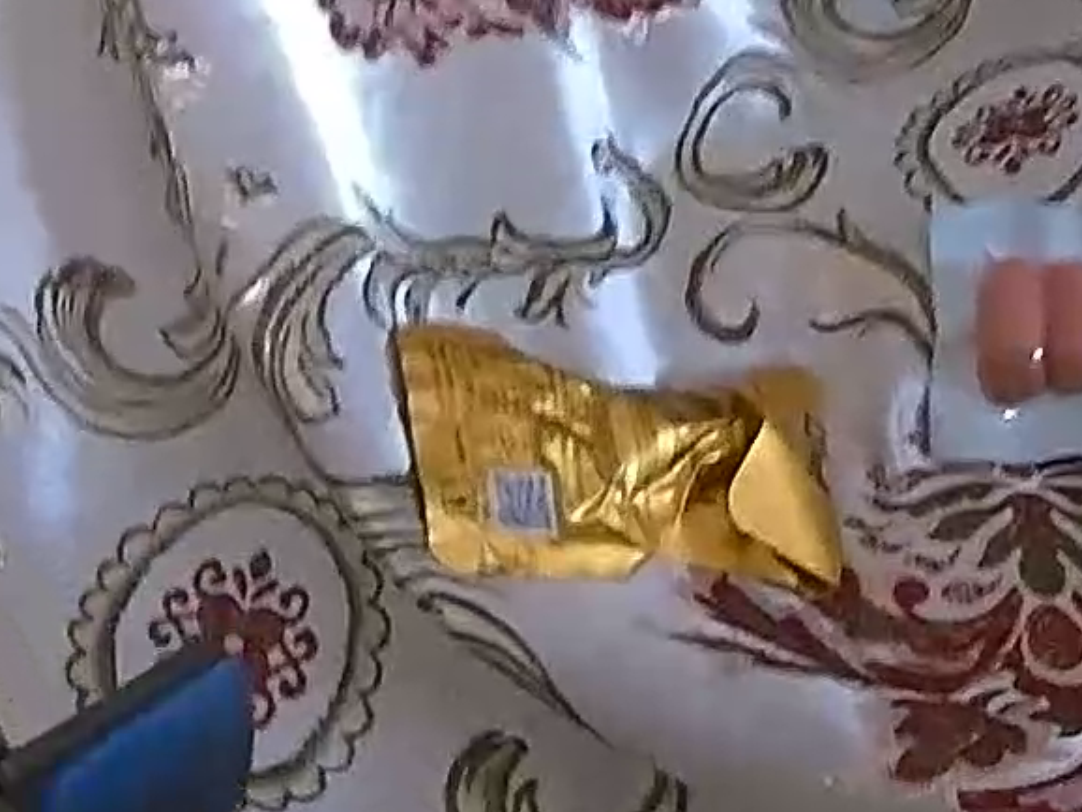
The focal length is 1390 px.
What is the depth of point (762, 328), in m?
0.349
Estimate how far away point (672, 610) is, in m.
0.266
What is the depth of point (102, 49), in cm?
34.7
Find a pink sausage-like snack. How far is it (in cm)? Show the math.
Position in the image: (1013, 302)
Opposite edges: (1011, 261), (1011, 405)
Size in the image = 405 - 261 = 144 px
True size ≈ 3.6 cm
Distance from the camera = focal length × true size / size in the image = 1390 × 3.6 / 144 = 34.8 cm
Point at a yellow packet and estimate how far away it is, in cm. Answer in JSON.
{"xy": [545, 472], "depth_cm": 27.6}
